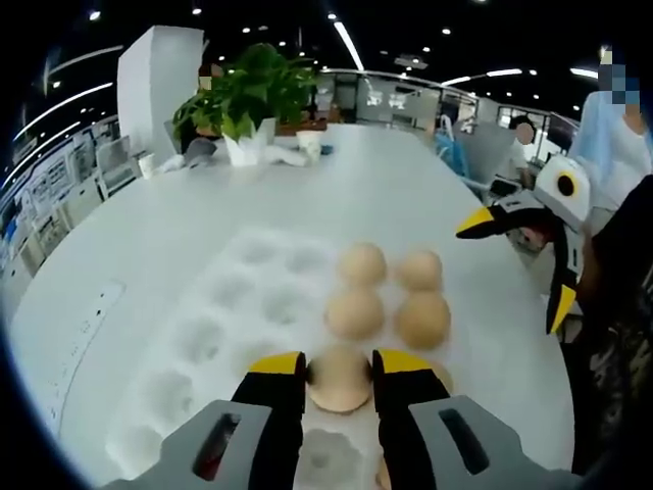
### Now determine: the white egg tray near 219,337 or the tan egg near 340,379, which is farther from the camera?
The white egg tray is further away.

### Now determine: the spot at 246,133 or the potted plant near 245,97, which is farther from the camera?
The spot at 246,133 is further away.

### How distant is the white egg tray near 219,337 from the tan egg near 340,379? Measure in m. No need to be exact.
It comes to 0.09 metres.

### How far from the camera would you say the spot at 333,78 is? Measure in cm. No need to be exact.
420 centimetres or so.

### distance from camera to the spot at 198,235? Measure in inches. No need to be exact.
11 inches from the camera.

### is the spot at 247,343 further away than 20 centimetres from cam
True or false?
False

